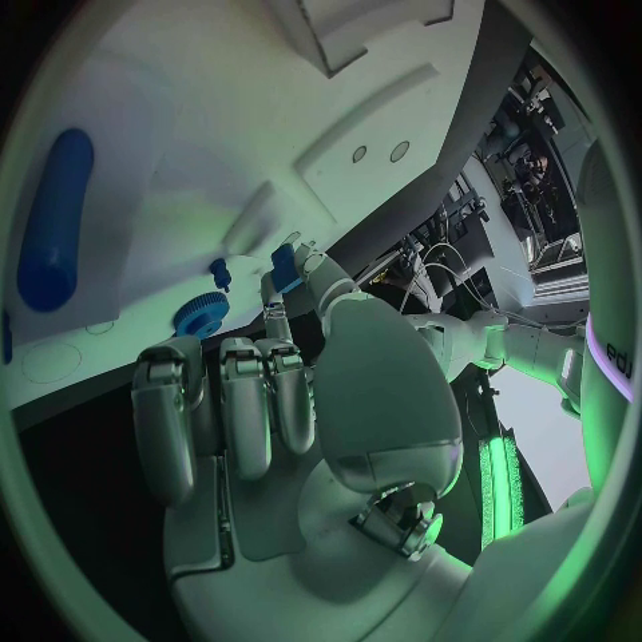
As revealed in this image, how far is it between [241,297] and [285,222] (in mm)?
117

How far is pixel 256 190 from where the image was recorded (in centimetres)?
9.7

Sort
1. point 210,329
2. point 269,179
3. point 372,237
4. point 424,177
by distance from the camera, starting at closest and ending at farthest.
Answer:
point 269,179, point 210,329, point 424,177, point 372,237

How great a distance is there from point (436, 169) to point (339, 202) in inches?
8.63

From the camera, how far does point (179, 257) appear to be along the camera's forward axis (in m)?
0.10

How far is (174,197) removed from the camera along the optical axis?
0.206ft

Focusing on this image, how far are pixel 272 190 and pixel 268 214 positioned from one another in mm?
16

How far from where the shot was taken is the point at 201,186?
7.0cm

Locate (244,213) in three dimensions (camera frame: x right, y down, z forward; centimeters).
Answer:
(-4.8, -5.7, 10.5)

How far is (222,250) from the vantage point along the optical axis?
124 millimetres

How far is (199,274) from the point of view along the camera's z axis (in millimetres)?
126

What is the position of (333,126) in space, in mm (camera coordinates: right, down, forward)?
(10, -93, 84)

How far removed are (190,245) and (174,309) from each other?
6.9cm

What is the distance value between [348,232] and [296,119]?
0.19m

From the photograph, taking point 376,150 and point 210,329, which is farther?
point 210,329

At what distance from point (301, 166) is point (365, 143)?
0.155 ft

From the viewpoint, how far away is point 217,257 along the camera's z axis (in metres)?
0.12

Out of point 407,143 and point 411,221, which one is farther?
point 411,221

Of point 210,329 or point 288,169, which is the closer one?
point 288,169

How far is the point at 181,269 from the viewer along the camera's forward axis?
0.10 m

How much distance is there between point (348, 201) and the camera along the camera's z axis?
158mm

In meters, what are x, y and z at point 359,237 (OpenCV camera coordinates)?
(0.074, -0.115, 0.294)

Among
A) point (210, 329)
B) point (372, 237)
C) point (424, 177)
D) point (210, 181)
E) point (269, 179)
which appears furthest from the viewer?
point (372, 237)
